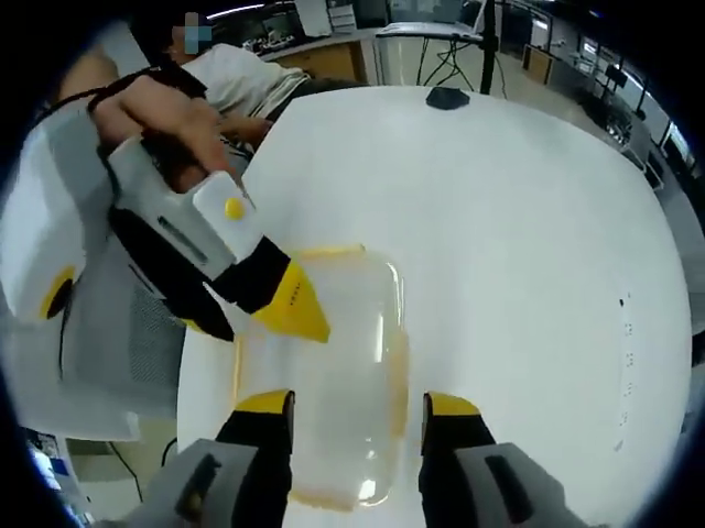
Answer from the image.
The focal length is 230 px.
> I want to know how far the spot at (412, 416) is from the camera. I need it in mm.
~172 millimetres
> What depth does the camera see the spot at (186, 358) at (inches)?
~8.8 inches
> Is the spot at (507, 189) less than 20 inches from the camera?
yes
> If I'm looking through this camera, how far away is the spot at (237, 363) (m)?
~0.211 metres
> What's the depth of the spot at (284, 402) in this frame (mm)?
~83 millimetres
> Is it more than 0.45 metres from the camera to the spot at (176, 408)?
no
